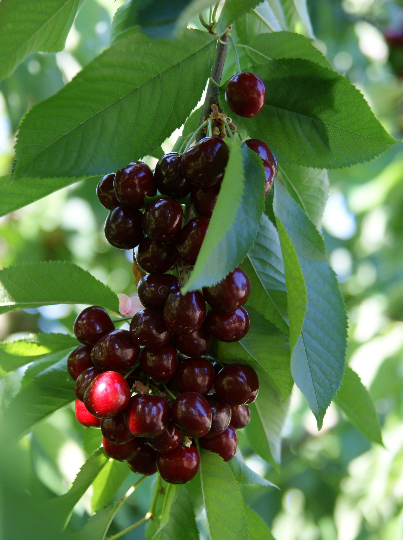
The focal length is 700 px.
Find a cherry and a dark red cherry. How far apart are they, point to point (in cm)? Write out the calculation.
Cherry: at (134, 184), depth ≈ 38.2 cm
Dark red cherry: at (206, 161), depth ≈ 35.2 cm
Difference in the image plane ≈ 4.0 cm
Depth difference = 38.2 − 35.2 = 3.0 cm
Straight-line distance = √(difference in the image plane² + depth difference²) = √(4.0² + 3.0²) = 5.0 cm
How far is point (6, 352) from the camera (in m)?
0.464
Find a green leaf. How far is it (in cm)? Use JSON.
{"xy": [320, 309], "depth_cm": 39.8}
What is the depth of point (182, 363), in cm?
39.2
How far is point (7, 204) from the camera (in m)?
0.426
